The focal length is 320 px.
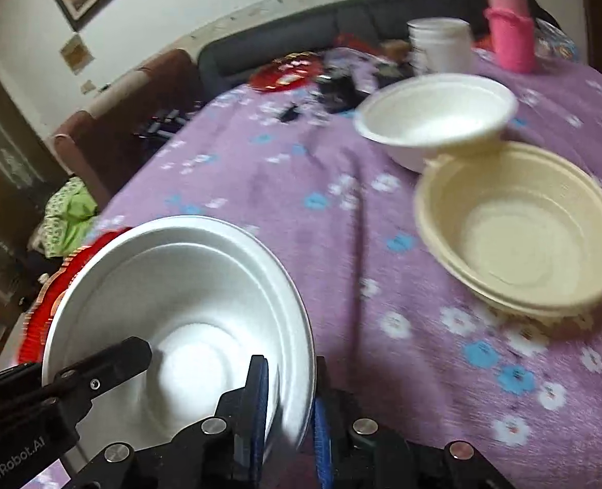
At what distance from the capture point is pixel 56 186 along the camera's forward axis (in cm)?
258.2

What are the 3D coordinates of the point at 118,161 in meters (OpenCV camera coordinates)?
(-0.844, -0.412, 1.279)

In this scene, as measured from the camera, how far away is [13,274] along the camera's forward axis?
2.10 meters

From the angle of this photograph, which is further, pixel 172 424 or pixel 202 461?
pixel 172 424

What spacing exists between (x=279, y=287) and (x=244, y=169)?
0.31 metres

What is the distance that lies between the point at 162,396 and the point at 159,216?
304mm

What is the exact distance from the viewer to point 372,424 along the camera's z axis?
0.07 m

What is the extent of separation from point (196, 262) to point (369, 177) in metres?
0.20

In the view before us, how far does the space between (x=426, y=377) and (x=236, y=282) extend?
117mm

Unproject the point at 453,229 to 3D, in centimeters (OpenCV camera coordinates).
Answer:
(10.8, -1.3, 20.8)

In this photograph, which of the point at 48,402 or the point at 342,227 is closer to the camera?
the point at 48,402

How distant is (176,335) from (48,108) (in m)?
3.41

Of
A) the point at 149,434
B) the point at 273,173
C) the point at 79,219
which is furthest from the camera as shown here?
the point at 79,219

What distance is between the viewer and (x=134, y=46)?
1.65m

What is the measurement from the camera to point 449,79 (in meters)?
0.28

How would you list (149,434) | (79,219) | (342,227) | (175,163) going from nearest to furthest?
(149,434) < (342,227) < (175,163) < (79,219)

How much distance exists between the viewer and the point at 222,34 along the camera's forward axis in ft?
5.05

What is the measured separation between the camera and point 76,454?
0.09 metres

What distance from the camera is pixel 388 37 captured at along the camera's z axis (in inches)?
45.08

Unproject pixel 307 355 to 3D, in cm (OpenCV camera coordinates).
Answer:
(0.2, 3.4, 9.5)

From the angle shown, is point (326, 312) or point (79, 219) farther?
point (79, 219)

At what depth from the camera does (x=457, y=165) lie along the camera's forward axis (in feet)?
0.68

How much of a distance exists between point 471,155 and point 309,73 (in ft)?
1.59
